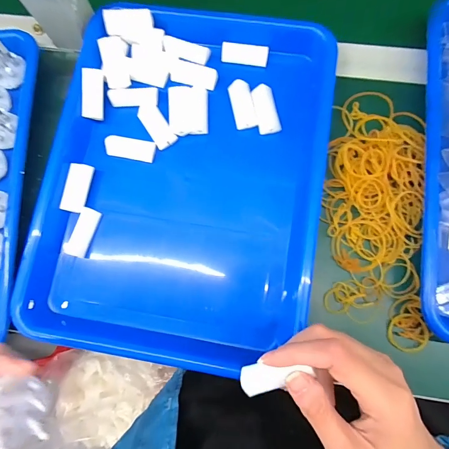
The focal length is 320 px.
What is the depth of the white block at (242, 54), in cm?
33.0
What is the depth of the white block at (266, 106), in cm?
32.1
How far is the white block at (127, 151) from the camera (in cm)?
31.6
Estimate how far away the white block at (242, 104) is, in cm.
32.0
